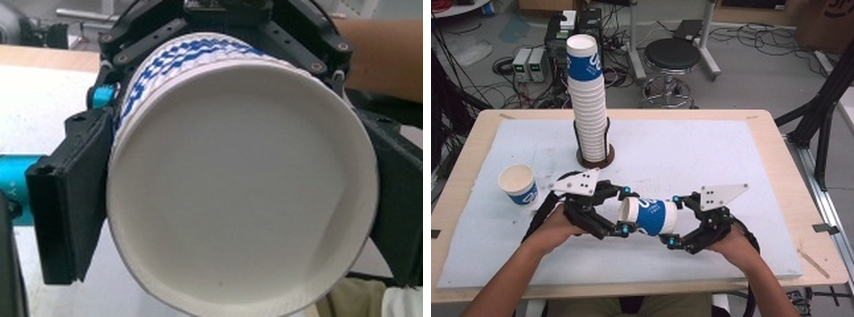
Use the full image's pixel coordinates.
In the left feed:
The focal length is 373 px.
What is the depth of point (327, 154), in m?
0.083
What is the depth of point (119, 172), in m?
0.083
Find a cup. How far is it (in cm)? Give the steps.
Position in the image: (242, 189)
Opposite edges: (176, 308), (292, 67)
Apparent size = sqrt((292 - 176)^2 + (308 - 67)^2) = 267 px
Actual size: about 5.9 cm
Distance = focal length * actual size / apparent size = 373 * 5.9 / 267 = 8.2 cm
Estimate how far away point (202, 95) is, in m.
0.079
